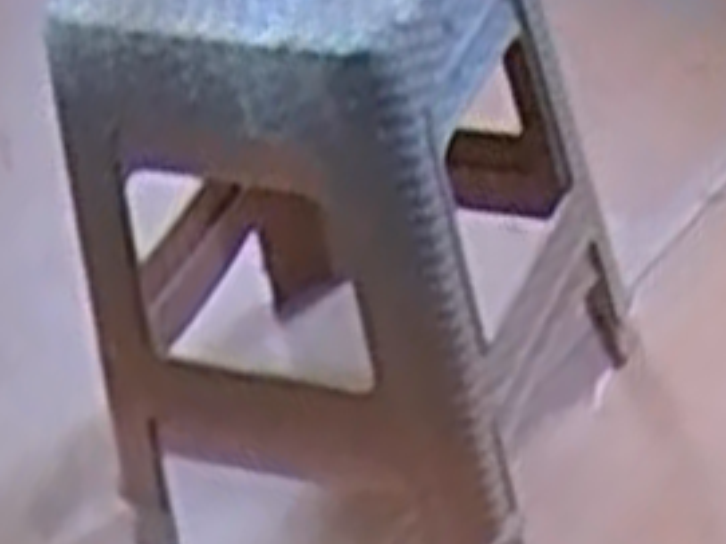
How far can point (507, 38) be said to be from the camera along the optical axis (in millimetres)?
1687

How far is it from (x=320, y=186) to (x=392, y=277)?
0.326 ft

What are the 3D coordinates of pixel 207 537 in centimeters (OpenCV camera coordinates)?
(-12.2, 21.0, 171.1)

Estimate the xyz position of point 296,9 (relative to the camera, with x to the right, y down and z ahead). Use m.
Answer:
(-0.046, -0.182, 1.485)

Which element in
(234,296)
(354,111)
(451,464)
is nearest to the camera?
(354,111)

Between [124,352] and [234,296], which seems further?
[234,296]

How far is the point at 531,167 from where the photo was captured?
1.75 m

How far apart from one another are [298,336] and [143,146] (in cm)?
50.4

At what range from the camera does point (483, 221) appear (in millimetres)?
1767

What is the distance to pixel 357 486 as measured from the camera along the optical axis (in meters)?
1.64

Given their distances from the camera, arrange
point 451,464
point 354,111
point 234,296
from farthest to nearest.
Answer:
point 234,296 → point 451,464 → point 354,111

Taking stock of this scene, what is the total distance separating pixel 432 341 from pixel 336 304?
39.1cm

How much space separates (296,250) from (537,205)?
24.7 cm

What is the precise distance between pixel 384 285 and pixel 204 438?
267mm

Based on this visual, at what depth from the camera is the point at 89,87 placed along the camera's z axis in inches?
61.41

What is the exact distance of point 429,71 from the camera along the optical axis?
4.872 ft

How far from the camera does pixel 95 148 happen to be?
1.57 meters

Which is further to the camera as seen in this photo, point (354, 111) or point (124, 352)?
point (124, 352)

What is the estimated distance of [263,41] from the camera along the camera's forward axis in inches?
57.75

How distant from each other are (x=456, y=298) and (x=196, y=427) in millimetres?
252

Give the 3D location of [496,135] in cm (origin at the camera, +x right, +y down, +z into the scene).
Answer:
(11.0, -11.2, 174.0)

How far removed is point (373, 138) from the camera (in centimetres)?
141.9
